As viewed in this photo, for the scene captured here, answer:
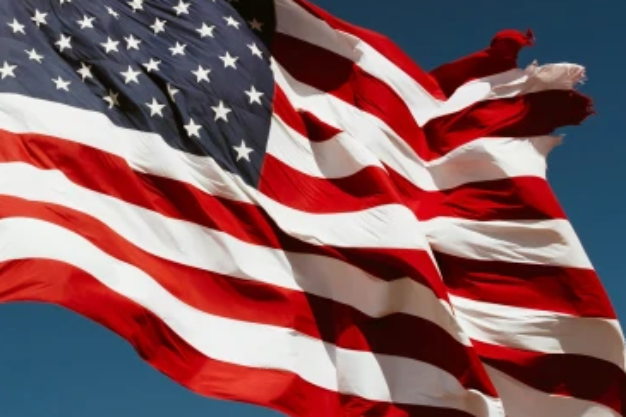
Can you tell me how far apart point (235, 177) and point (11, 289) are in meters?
3.99

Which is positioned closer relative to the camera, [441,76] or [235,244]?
[235,244]

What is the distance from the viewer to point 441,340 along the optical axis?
1642 centimetres

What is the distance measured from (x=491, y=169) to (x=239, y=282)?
15.9 ft

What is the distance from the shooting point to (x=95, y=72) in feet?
48.4

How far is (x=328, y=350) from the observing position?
15.6m

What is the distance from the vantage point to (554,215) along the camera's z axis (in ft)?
60.3

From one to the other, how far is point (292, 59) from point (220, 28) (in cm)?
127

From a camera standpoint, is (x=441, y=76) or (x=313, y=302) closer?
(x=313, y=302)

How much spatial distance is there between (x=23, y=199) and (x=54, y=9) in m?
2.63

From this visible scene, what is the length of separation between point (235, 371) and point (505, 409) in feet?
15.0

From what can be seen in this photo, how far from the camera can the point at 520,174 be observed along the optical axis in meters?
18.5

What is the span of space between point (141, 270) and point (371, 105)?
209 inches

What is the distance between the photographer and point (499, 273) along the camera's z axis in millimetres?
18055

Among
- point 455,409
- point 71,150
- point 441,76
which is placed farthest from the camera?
point 441,76

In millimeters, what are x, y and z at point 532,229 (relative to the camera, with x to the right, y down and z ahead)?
(2775, 258, 18195)

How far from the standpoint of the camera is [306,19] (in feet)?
57.9

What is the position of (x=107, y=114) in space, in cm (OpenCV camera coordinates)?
(-212, -97, 1451)

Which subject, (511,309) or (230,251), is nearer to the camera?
(230,251)

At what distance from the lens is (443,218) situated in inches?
716

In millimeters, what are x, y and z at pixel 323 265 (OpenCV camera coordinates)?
(114, 634, 15966)

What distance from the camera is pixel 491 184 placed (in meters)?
18.4

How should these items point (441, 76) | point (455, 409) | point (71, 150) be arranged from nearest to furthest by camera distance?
point (71, 150), point (455, 409), point (441, 76)
